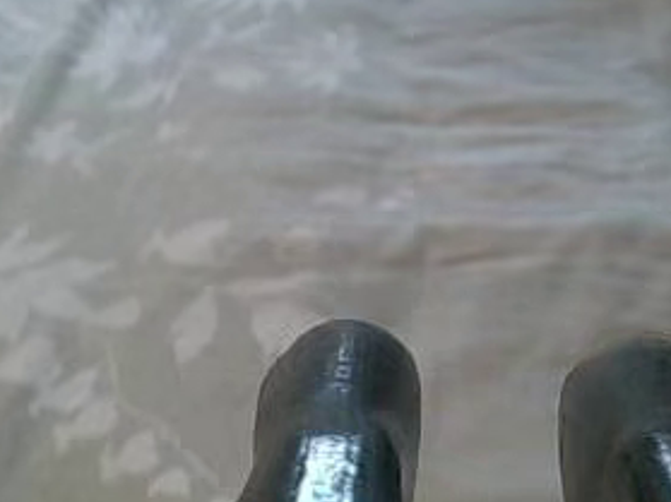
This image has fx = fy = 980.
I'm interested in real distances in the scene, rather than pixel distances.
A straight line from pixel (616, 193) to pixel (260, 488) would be 17 in long.
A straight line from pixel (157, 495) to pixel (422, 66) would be 12 in long.
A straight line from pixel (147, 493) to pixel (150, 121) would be 9 in long.
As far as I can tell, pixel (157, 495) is 15 in from the camera.
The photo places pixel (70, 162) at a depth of 21 in.
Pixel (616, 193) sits 19 in from the camera.
